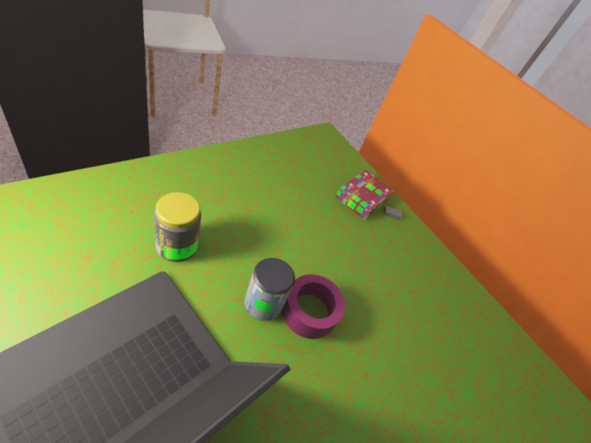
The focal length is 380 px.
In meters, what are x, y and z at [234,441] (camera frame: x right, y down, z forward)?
(-0.093, 0.336, 0.575)

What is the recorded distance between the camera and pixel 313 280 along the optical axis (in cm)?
74.0

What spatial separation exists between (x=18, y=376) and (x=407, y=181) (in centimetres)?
115.5

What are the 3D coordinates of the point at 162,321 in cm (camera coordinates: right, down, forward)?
(-22.8, 17.2, 65.1)

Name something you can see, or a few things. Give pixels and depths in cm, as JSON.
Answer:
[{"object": "box", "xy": [364, 194], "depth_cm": 96.4}, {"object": "jar", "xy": [177, 227], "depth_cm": 66.1}, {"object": "block", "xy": [392, 213], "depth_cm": 97.8}]

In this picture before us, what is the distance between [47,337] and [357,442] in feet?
1.714

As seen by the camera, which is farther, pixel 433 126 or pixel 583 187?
pixel 433 126

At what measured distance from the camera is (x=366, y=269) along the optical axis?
85.3 cm

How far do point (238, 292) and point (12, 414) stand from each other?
14.78 inches

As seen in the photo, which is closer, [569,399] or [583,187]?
[569,399]

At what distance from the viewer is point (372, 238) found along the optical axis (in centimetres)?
91.9

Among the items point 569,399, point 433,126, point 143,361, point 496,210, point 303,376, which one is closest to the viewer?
point 143,361

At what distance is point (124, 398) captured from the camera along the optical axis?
22.23 inches

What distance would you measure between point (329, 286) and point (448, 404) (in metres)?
0.304

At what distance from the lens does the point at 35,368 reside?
0.561m

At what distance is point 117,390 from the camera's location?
0.568m

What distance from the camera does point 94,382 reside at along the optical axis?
568 millimetres

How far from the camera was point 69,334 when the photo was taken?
0.601 meters
